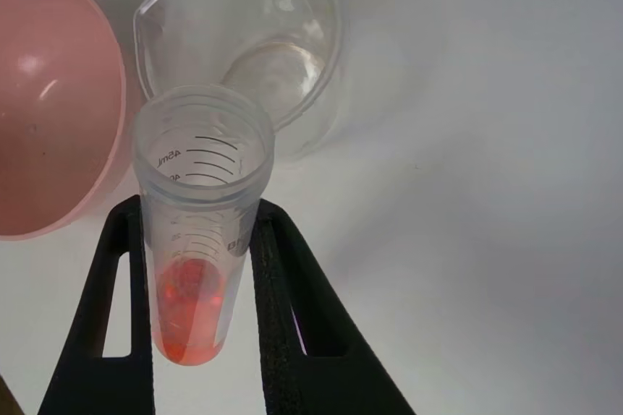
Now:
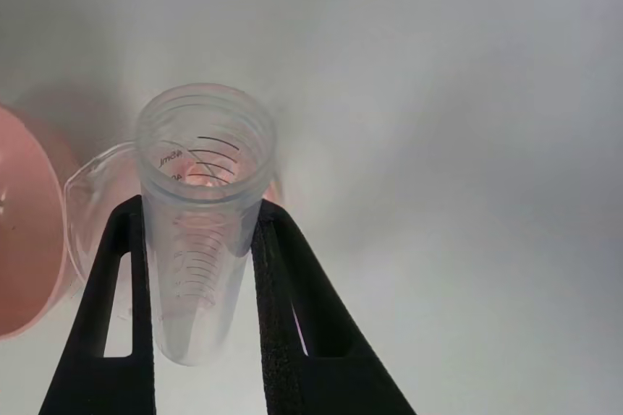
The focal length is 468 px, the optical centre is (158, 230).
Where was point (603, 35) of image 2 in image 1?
out of view
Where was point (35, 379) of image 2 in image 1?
[63, 329]
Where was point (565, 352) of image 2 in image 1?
out of view
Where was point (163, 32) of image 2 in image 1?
out of view
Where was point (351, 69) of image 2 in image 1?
out of view
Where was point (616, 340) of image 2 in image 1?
out of view
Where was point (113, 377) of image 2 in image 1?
on the gripper
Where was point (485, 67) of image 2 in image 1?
out of view
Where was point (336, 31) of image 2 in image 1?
out of view
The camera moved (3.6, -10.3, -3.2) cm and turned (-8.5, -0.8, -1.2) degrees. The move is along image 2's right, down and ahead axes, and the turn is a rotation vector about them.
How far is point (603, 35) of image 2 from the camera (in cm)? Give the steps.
Same point in image 1: out of view, so can't triangulate
Depth: about 20.9 cm
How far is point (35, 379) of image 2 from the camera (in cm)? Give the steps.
Same point in image 1: (63, 329)
Lens distortion: small
With the camera's turn undone = (63, 329) rotated by (8.5, 0.8, 1.2) degrees = (70, 256)
Shift in y = 256 - 379 = -123 px
Pixels from centre = 256 - 230 = 26 px
Depth = (focal length * move down - pixels from centre * move ahead) / shift = (468 * (-10.3) - 26 * (-3.2)) / (-123) = (-4820.4 - (-83.2)) / (-123) = -4737.2 / (-123) = 38.5 cm
